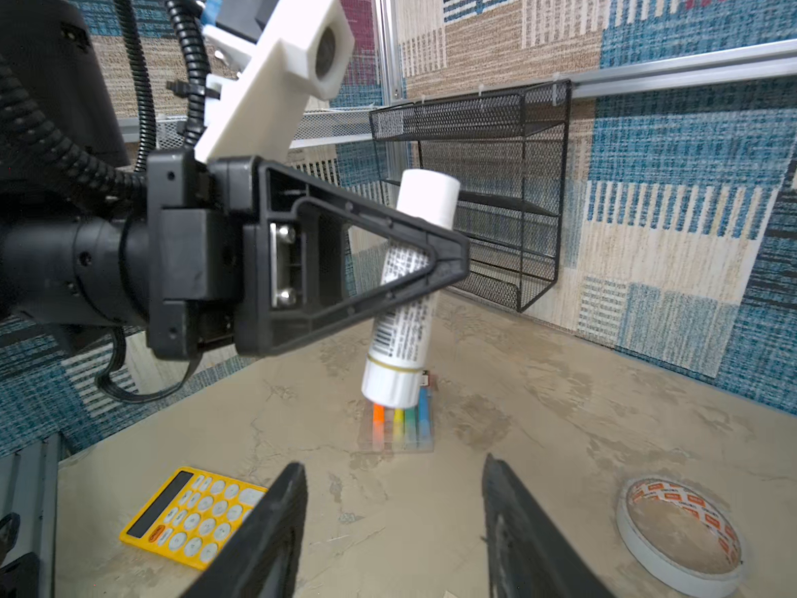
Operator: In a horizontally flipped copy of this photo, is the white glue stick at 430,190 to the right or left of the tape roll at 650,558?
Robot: right
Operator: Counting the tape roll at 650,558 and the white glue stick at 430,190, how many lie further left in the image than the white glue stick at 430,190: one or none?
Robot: none
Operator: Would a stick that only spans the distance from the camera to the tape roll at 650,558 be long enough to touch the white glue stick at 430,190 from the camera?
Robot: yes
